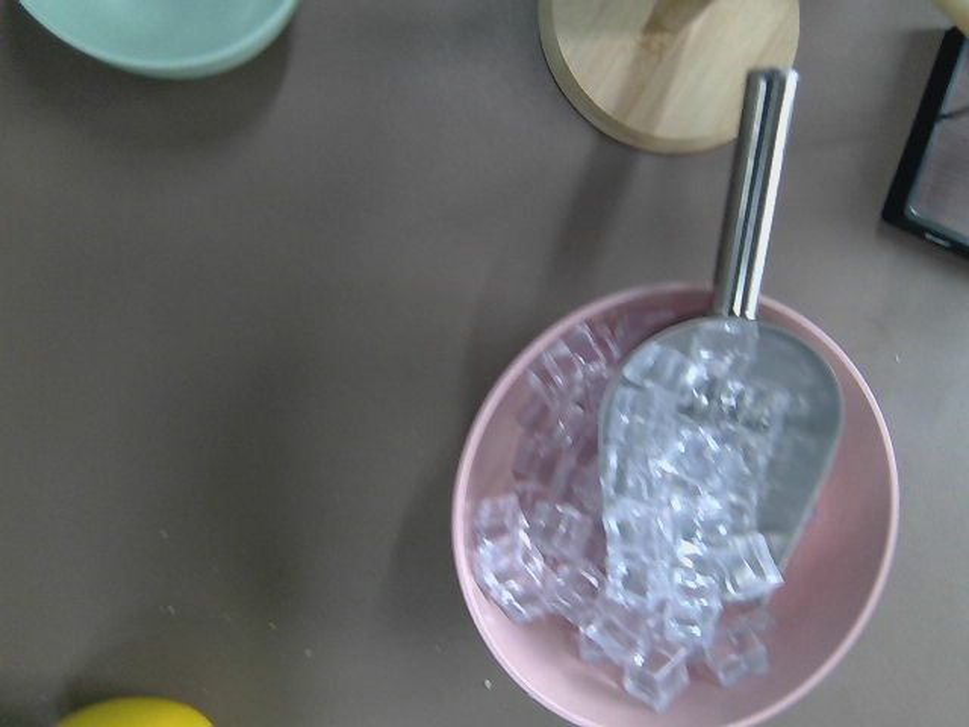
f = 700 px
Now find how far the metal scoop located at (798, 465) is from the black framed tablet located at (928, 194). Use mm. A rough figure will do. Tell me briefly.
Estimated: 220mm.
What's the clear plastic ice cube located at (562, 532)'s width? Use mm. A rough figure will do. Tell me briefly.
About 30mm.
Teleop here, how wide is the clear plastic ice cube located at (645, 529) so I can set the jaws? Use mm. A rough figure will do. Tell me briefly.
About 29mm, judging by the image.
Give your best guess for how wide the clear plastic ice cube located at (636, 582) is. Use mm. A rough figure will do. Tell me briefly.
Probably around 28mm.
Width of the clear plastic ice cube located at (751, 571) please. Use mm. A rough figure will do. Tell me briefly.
Just about 25mm.
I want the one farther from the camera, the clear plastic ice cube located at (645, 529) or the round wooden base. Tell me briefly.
The more distant is the round wooden base.
